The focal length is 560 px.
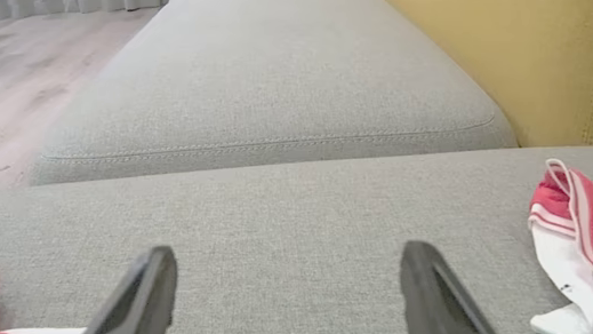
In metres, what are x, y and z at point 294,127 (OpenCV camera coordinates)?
(-0.003, -0.041, 0.608)

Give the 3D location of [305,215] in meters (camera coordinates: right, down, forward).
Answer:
(0.006, 0.031, 0.350)

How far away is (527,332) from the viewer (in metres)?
0.246

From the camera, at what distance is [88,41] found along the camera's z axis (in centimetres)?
287.4

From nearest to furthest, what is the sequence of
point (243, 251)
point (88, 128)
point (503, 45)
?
point (243, 251) < point (88, 128) < point (503, 45)

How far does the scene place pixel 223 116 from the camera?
2.064 ft

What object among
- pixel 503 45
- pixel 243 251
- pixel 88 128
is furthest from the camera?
pixel 503 45

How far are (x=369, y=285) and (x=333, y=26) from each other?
69.9cm

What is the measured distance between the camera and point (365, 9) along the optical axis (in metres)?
1.076

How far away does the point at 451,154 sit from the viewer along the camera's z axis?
450 mm

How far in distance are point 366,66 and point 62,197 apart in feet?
1.424

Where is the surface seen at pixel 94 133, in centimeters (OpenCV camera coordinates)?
(-22.4, -3.7, 62.3)

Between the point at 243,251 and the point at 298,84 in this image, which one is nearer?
the point at 243,251

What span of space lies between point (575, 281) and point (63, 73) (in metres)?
2.375

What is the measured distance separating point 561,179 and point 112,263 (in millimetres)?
251

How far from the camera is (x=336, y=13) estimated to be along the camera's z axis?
3.403ft

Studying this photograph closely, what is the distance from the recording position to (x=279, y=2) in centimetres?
115.8

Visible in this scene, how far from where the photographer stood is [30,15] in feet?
12.083

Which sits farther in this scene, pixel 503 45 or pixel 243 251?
pixel 503 45

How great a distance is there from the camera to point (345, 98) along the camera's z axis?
2.111 feet

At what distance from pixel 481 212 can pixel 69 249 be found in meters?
0.249

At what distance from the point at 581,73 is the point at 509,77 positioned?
13.9 centimetres
